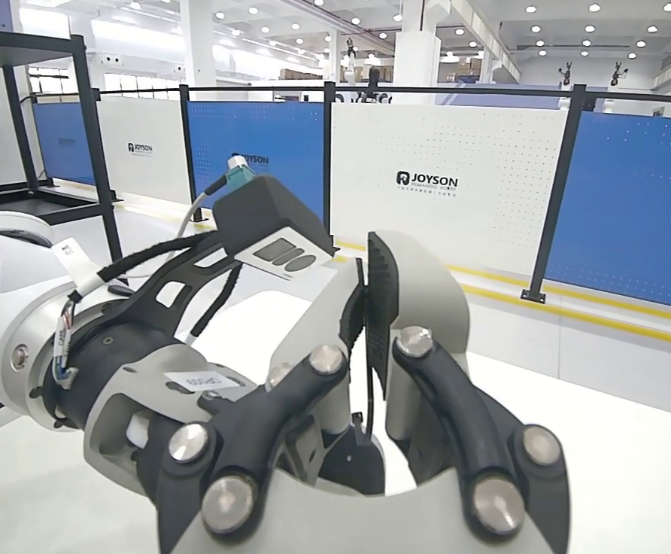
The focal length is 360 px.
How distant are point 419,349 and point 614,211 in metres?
1.992

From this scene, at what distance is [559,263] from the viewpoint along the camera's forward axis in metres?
1.763

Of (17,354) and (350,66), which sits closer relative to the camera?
(17,354)

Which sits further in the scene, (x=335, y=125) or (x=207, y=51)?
(x=207, y=51)

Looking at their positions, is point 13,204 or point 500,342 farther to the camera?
point 500,342

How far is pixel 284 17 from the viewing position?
18.088ft

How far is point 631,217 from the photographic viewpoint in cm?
153.7

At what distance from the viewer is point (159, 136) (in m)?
2.637

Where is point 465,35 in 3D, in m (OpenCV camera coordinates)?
(2.088, -3.946, 5.409)

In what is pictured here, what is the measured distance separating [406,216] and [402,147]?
39.5cm

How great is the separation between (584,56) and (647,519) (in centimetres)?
759.8

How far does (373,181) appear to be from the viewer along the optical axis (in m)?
2.110

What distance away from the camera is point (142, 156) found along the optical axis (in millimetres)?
2779

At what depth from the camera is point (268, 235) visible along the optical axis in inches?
6.71

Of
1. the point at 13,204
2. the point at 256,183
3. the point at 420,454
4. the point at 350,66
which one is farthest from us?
the point at 350,66

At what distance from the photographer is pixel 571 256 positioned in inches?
67.95

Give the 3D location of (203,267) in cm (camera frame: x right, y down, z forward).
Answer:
(-7.5, -0.4, 21.7)

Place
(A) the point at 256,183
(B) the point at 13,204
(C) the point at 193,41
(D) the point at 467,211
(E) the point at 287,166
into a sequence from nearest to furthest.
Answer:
(A) the point at 256,183, (B) the point at 13,204, (D) the point at 467,211, (E) the point at 287,166, (C) the point at 193,41

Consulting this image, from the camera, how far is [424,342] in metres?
0.085

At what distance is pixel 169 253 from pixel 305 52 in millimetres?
6788

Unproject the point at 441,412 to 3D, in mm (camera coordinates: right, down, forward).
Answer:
(21, 28, 75)

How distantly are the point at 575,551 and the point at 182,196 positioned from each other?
115.40 inches

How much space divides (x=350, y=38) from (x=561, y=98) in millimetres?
5211
